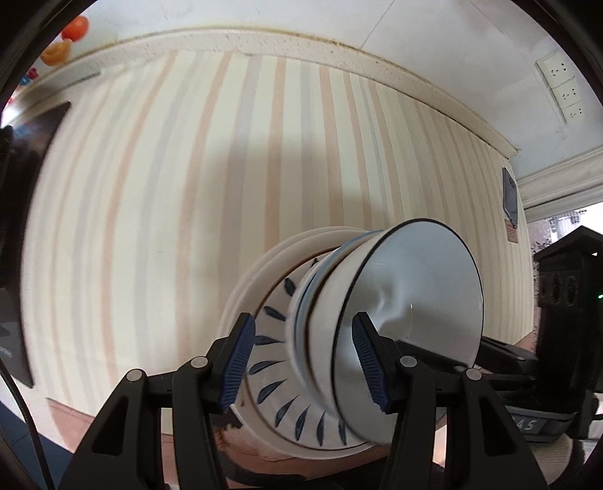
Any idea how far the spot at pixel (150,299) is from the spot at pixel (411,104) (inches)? 18
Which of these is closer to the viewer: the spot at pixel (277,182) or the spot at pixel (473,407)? spot at pixel (473,407)
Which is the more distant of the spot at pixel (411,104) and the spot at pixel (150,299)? spot at pixel (411,104)
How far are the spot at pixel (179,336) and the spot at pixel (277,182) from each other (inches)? 7
